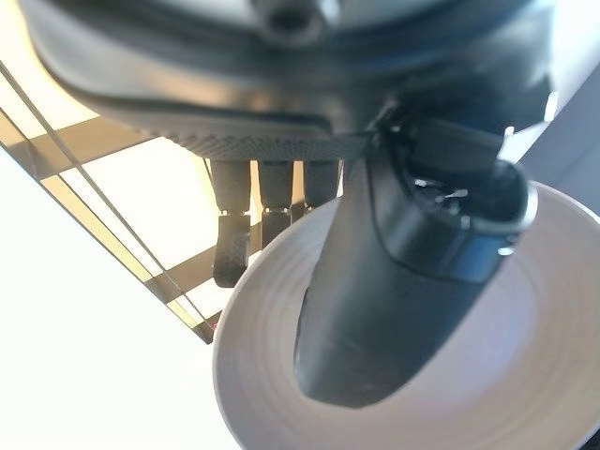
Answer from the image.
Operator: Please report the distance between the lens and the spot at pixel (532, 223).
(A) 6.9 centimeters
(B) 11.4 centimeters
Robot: B
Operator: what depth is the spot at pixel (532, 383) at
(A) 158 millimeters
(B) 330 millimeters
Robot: A
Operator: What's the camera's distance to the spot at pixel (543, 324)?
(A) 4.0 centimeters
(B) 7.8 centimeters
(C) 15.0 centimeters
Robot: C
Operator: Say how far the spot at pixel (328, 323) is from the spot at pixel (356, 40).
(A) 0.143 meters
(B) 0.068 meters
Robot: B
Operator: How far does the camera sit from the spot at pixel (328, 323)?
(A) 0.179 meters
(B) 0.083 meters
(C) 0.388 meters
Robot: B
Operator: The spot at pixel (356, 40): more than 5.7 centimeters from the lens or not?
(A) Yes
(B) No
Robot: B
